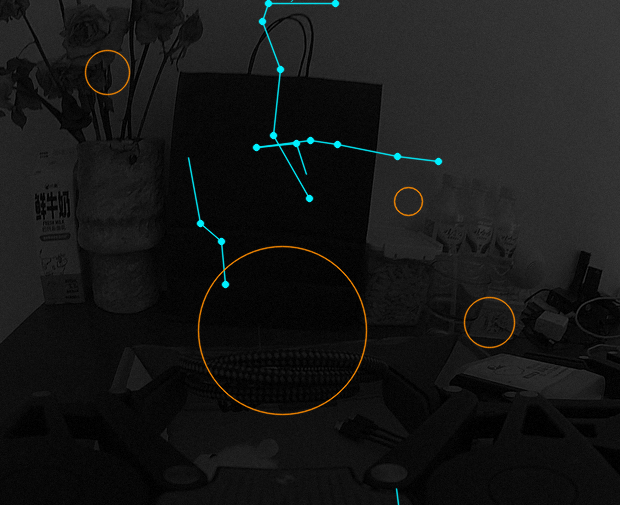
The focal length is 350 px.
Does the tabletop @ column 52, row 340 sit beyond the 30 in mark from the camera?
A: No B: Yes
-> A
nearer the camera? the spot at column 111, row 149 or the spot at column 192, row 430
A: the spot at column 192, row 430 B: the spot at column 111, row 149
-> A
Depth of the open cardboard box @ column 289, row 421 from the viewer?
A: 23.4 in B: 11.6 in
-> B
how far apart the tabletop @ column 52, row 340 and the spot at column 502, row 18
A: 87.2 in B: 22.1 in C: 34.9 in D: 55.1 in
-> C
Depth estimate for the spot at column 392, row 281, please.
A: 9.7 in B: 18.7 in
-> B
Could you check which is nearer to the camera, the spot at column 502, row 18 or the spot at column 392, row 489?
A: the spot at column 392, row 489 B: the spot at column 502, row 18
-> A
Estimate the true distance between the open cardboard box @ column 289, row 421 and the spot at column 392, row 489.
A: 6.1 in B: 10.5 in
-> B
